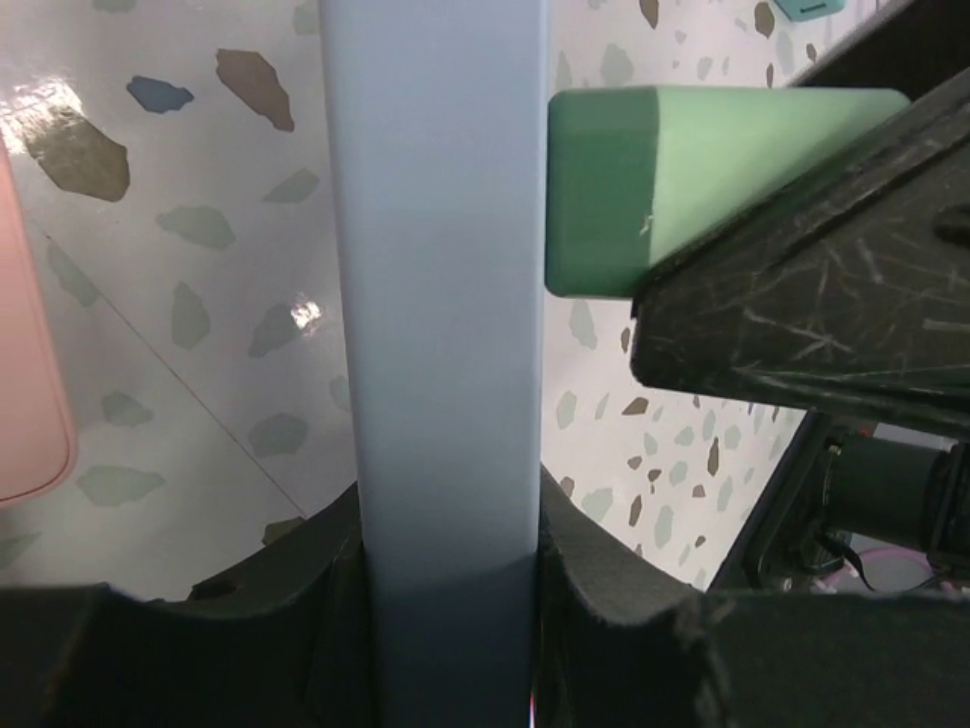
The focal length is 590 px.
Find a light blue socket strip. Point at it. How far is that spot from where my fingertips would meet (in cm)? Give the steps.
Where the fingertips would meet: pixel (462, 466), depth ≈ 14.8 cm
Light blue socket strip: pixel (435, 82), depth ≈ 6.7 cm
Forward = object depth - fingertip depth = 6.7 - 14.8 = -8.1 cm
Right of the fingertips ≈ 0.1 cm
Down from the fingertips ≈ -5.7 cm
Total distance = √(forward² + right² + down²) = √((-8.1)² + 0.1² + (-5.7)²) = 9.9 cm
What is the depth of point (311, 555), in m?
0.085
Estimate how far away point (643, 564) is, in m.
0.079
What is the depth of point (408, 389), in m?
0.078
